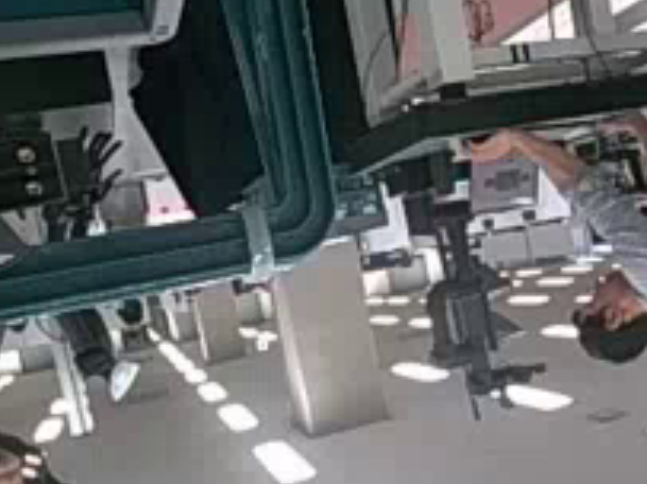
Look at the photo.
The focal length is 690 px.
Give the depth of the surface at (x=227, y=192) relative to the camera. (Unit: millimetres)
Relative to the camera, the surface at (x=227, y=192) sits at a depth of 3044 millimetres.
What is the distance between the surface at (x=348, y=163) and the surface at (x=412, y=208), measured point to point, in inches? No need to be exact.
The Euclidean distance from the surface at (x=348, y=163) to the surface at (x=412, y=208) measures 12 inches.
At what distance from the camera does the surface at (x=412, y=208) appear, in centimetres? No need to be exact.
The surface at (x=412, y=208) appears at a camera distance of 229 centimetres.
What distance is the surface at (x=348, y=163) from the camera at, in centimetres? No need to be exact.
The camera sees the surface at (x=348, y=163) at a depth of 244 centimetres.
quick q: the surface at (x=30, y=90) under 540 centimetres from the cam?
Yep.
